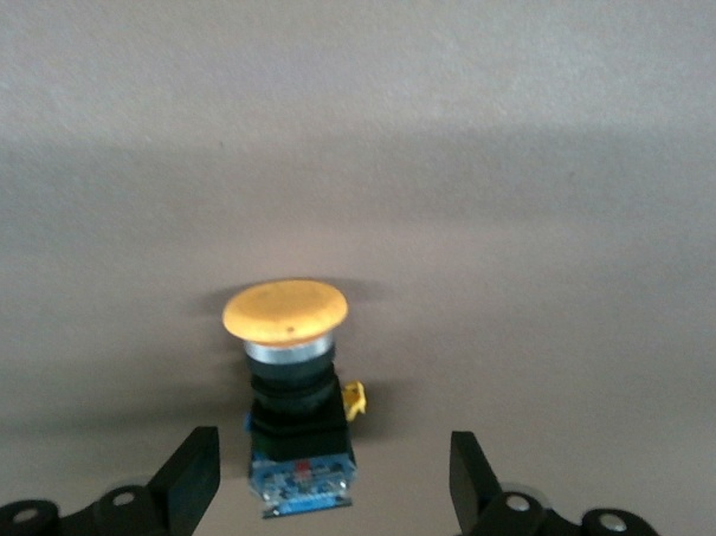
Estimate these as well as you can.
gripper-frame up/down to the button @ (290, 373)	3.8 cm up
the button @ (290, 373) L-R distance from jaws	1.2 cm left
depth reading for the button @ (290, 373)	14.2 cm
